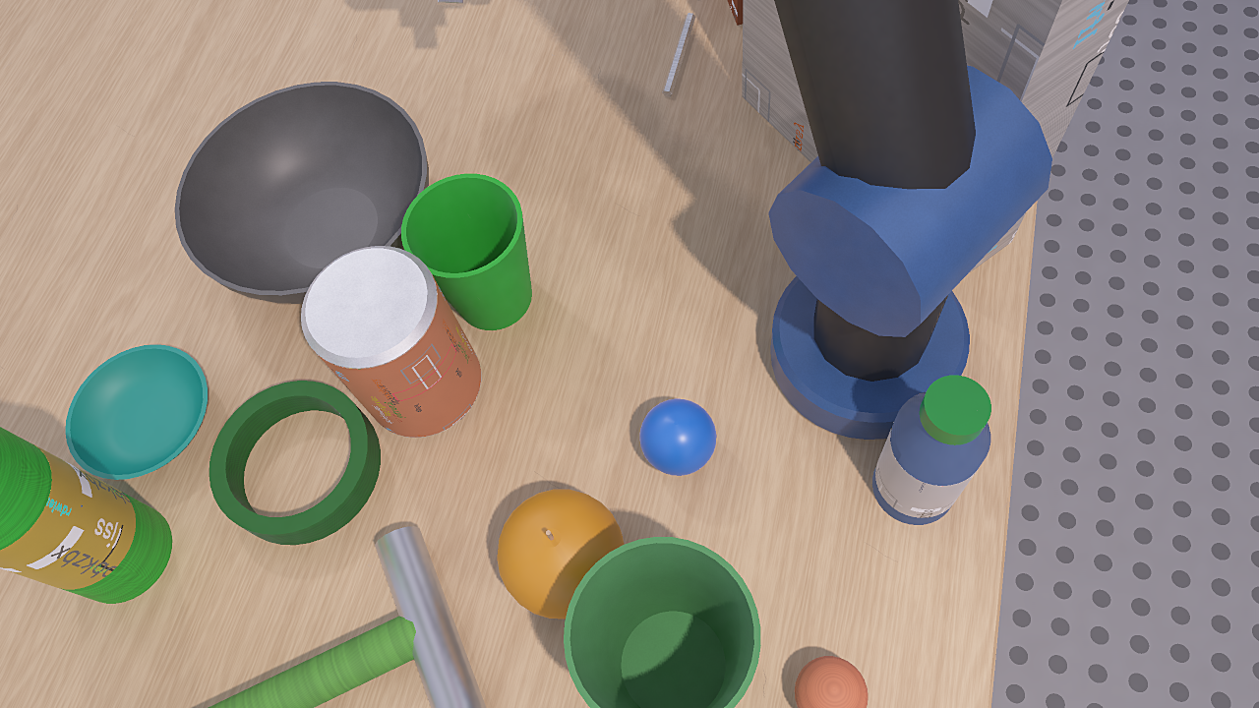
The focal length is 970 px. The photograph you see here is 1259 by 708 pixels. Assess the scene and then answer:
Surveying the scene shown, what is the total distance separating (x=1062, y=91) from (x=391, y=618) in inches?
17.67

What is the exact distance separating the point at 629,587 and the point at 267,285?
32.2 cm

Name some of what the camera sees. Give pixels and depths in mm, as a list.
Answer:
- cup [662, 628]: 529 mm

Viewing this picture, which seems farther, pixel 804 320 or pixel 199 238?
pixel 199 238

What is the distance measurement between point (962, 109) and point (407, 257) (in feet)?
0.95

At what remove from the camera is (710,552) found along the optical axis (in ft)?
1.47

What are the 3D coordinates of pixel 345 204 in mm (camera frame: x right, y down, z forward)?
(-197, -104, 674)

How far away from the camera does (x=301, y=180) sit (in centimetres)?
68.3

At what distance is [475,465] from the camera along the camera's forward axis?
58.5cm

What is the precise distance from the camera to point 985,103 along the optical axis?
412mm

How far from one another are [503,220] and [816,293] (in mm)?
217

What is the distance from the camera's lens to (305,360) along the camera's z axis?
0.63 metres

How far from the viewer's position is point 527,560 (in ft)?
1.62

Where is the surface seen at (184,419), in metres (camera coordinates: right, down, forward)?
(-0.281, 0.041, 0.613)

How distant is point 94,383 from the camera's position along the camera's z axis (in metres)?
0.62

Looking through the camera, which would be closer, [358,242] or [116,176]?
[358,242]

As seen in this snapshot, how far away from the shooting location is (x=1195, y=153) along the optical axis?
1.71m

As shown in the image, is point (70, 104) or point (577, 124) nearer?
point (577, 124)
